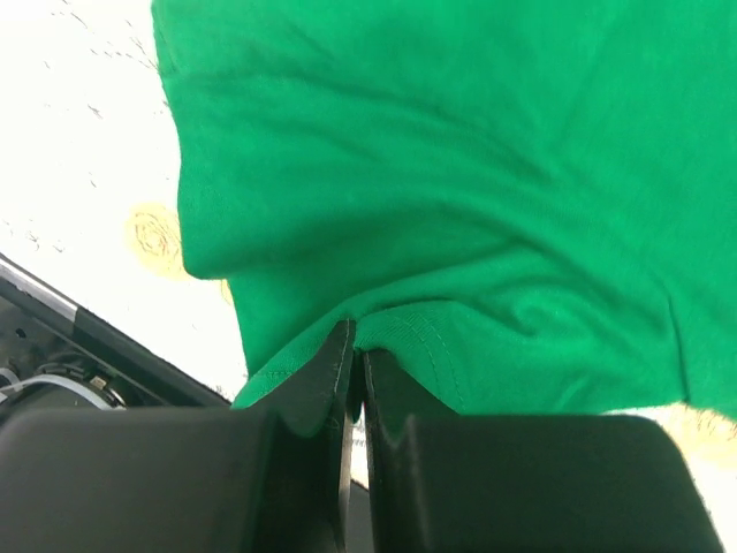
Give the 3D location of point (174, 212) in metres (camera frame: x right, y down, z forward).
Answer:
(-0.071, -0.026, 0.173)

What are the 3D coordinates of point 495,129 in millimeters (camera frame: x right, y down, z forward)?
(40, -44, 131)

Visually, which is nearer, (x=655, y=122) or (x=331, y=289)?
(x=655, y=122)

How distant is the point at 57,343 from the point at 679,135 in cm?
26.9

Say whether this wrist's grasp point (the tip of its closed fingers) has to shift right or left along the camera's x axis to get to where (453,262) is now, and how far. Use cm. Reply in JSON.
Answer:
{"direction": "right", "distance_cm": 3.3}

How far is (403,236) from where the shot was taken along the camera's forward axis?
0.150 metres

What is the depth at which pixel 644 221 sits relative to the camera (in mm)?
131

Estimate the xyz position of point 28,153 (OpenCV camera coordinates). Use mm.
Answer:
(-135, -52, 181)

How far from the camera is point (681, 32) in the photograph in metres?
0.111

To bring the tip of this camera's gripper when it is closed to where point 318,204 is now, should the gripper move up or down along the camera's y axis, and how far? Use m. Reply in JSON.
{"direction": "up", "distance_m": 0.043}

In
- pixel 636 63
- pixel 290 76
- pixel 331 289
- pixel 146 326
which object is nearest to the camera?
pixel 636 63

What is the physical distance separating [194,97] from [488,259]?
0.360ft

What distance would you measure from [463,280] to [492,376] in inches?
1.38

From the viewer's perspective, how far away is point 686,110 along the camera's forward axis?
11.8 centimetres

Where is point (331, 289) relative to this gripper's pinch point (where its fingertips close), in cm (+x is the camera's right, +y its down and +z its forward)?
(-0.9, -1.5, 1.2)

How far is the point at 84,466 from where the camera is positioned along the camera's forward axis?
31mm

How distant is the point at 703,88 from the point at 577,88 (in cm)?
3.0

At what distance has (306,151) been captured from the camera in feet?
0.472

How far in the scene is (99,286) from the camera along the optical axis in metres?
0.201

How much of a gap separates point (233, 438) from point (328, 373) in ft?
0.220

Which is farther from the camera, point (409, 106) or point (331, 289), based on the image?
point (331, 289)

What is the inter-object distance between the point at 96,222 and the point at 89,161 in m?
0.025

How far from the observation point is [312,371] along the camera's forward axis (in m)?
0.101

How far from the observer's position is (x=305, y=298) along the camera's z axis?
16.4cm

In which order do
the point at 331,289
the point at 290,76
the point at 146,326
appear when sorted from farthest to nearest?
the point at 146,326, the point at 331,289, the point at 290,76

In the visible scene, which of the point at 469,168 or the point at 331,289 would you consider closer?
the point at 469,168

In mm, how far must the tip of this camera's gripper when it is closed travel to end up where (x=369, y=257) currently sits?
27
